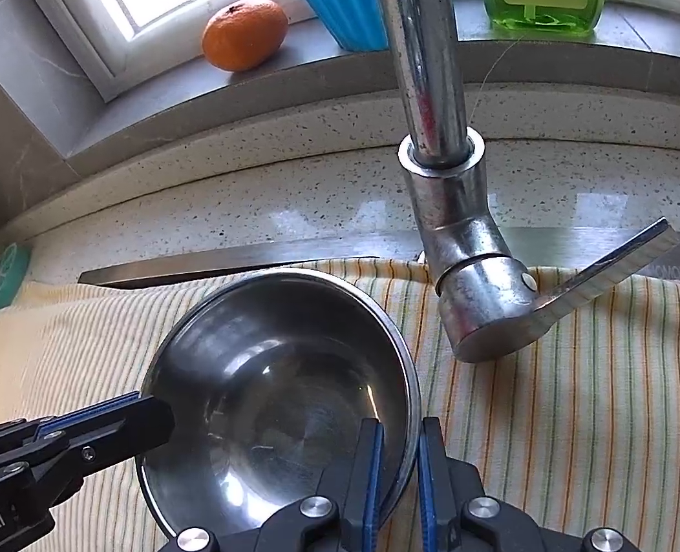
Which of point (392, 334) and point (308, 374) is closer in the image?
point (392, 334)

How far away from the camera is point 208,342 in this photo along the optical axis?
0.161 m

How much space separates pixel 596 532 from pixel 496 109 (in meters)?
0.285

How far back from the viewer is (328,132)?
320 millimetres

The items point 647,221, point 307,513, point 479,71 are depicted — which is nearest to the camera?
point 307,513

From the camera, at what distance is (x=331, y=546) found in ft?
0.218

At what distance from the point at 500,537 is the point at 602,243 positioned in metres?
0.216

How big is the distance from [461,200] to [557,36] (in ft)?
0.609

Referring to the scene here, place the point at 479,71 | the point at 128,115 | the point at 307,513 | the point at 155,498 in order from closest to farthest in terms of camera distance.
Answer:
the point at 307,513 → the point at 155,498 → the point at 479,71 → the point at 128,115

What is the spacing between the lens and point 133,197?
424 mm

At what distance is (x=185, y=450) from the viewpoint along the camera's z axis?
145 millimetres

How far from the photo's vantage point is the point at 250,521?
0.134 meters

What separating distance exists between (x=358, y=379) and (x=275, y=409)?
0.041 m

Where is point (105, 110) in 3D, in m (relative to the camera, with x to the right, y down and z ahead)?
(-0.315, -0.226, 0.430)

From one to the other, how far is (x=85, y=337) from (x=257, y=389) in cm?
21.4

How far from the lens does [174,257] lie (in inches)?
13.19

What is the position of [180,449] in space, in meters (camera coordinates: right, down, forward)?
(-0.068, 0.068, 0.143)

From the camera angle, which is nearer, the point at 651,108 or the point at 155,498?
the point at 155,498

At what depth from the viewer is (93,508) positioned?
0.640ft

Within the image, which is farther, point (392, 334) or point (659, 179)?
point (659, 179)

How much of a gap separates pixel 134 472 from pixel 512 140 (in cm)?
35.8

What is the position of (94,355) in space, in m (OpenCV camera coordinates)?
(-0.195, 0.054, 0.267)

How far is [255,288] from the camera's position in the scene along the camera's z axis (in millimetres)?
156
